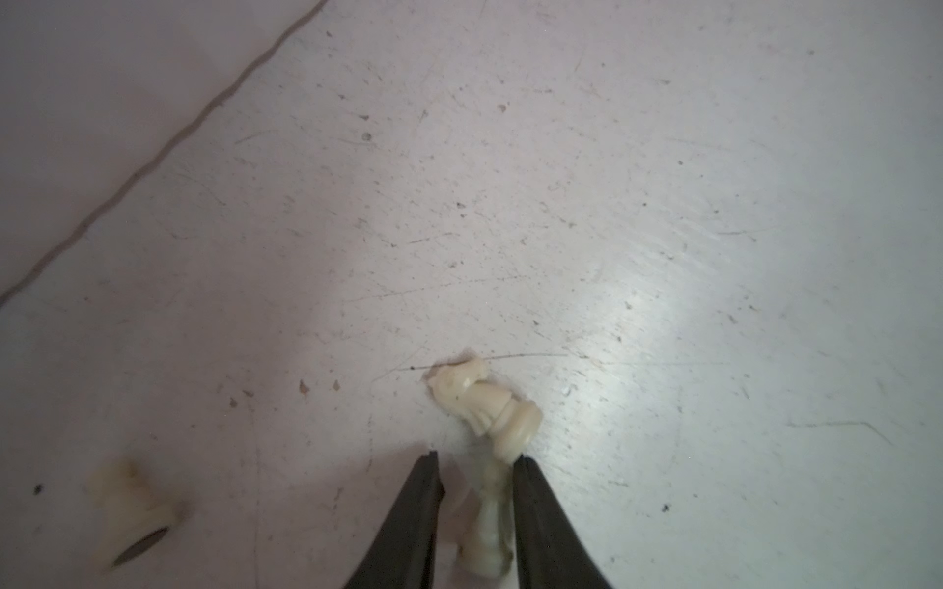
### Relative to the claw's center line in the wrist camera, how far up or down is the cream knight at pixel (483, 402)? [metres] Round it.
up: 0.02

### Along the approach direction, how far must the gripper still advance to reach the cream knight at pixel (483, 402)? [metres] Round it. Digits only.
0.01

